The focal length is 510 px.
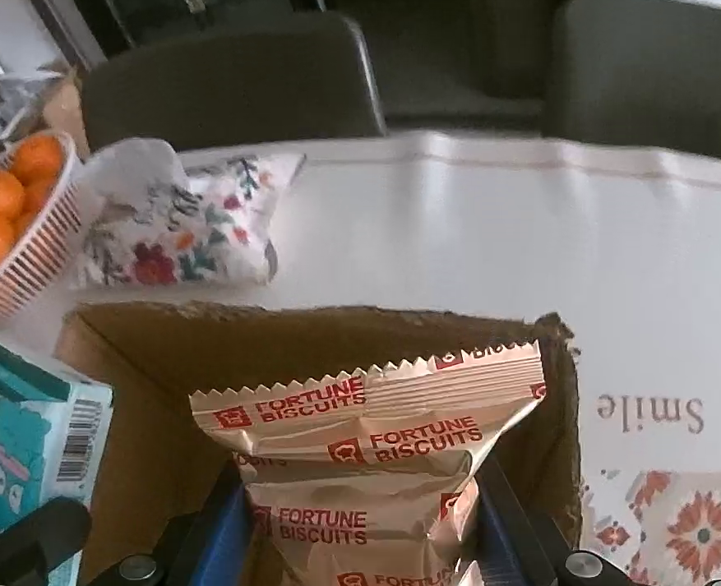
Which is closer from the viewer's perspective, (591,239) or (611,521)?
(611,521)

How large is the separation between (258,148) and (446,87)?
124.3 centimetres

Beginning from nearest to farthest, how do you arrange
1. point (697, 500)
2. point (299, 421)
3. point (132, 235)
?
point (299, 421)
point (697, 500)
point (132, 235)

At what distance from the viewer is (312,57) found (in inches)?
17.45

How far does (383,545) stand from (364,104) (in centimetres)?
43.5

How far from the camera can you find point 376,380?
9.5 centimetres

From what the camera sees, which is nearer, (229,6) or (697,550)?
(697,550)

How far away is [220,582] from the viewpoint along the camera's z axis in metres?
0.08

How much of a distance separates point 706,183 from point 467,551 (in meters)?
0.43

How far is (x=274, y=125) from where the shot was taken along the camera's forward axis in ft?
1.62

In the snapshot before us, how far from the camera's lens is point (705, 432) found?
0.881 ft

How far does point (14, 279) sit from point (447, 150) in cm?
43.5

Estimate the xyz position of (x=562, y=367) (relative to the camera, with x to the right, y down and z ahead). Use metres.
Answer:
(0.072, 0.026, 0.169)

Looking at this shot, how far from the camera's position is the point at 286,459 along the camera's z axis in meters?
0.10

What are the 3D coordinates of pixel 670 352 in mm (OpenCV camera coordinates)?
(215, 37, 304)

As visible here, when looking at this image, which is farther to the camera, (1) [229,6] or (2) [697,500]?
(1) [229,6]

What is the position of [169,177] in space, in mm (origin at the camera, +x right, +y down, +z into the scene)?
(-153, -96, 384)

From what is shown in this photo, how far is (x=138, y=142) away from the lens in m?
0.35

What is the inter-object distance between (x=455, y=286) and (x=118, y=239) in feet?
0.92

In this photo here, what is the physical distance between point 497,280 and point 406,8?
1.98 metres

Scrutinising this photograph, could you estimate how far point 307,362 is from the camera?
0.755 feet

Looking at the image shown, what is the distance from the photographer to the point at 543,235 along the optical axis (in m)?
0.38

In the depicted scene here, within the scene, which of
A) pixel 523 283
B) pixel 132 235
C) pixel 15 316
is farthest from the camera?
pixel 15 316
